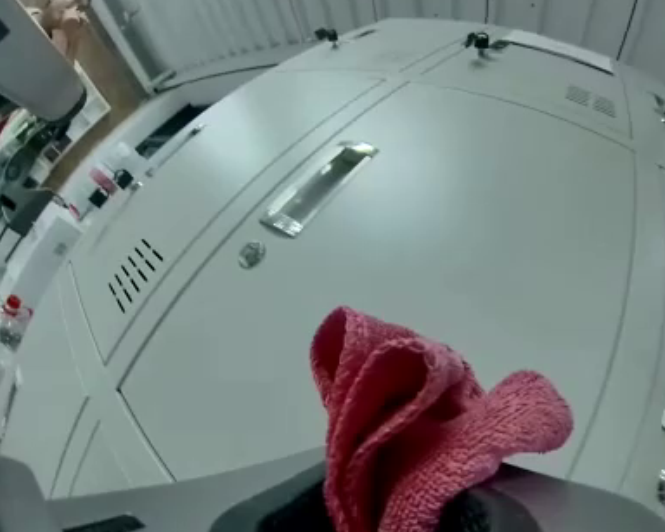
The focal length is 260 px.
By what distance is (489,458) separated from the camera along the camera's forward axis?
0.158ft

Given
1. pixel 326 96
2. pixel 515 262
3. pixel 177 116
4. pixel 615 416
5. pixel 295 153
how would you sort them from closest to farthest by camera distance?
pixel 615 416, pixel 515 262, pixel 295 153, pixel 326 96, pixel 177 116

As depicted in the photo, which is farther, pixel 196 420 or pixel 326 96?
pixel 326 96

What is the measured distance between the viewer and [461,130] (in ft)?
0.686

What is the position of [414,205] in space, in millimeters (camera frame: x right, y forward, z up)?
(54, 171, 42)

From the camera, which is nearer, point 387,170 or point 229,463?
point 229,463

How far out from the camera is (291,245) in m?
0.181

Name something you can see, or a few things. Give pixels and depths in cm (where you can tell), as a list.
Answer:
- locker doors (489, 224): 14.7 cm
- cloth (400, 435)

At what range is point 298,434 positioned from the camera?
11.3 centimetres

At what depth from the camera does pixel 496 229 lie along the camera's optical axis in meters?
0.144

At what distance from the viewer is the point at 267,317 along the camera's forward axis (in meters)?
0.155

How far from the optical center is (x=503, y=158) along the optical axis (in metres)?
0.178

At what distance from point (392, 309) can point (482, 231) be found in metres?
0.076

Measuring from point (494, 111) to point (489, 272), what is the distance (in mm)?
196

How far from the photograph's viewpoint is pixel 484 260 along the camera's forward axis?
13.4 cm

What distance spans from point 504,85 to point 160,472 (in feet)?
1.568

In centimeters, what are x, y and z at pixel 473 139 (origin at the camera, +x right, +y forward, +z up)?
(11.4, 19.9, 11.3)

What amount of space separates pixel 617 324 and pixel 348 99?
331 millimetres
